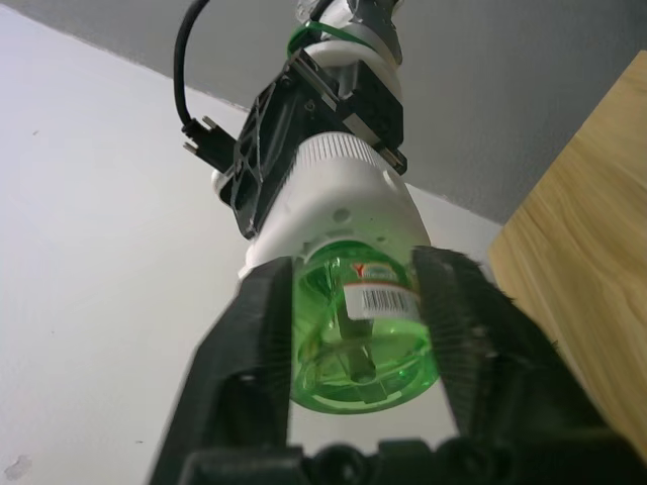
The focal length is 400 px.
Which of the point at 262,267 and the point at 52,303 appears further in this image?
the point at 52,303

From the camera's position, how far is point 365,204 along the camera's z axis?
0.12m

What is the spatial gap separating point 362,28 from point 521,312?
193 mm

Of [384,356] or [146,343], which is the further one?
[146,343]

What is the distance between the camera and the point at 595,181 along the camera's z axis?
46.4 cm

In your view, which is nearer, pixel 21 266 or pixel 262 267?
pixel 262 267

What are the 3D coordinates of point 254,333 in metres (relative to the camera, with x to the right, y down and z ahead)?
(-0.012, 0.016, 0.069)

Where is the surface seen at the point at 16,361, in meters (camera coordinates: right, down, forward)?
(-0.269, 0.102, 0.343)

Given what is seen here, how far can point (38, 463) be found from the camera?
0.30 meters

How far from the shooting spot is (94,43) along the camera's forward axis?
67.8cm

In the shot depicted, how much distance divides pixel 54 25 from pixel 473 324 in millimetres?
853

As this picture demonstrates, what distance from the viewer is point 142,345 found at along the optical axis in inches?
15.60

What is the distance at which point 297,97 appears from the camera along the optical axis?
16.0 centimetres

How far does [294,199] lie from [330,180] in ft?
0.04

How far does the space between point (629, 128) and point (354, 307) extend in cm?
51.3

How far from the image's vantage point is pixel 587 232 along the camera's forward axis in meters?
0.44

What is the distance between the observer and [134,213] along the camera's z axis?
1.719ft

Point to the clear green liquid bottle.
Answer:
(362, 329)
